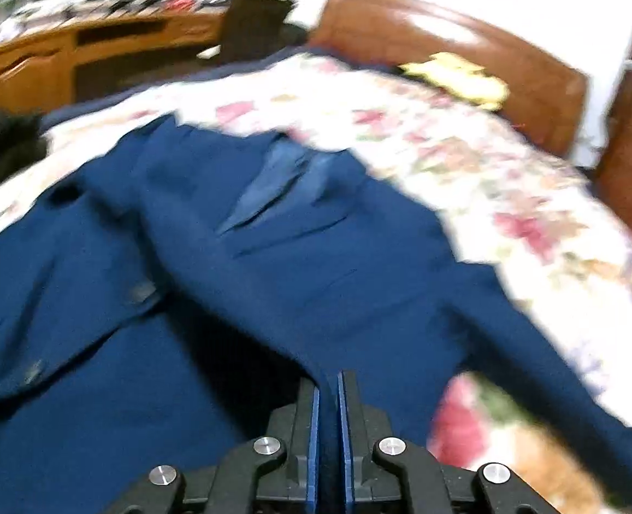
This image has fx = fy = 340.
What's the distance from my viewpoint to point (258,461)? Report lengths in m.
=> 0.065 metres
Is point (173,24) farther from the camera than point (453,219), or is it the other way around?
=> point (173,24)
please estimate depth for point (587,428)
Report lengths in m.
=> 0.150 metres
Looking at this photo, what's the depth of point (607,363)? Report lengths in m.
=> 0.231 metres
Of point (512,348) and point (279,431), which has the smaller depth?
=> point (279,431)
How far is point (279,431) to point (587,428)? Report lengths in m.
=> 0.215 metres
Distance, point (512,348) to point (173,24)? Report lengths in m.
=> 1.674 metres
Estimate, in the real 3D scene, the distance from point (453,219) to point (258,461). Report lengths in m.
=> 0.380 metres
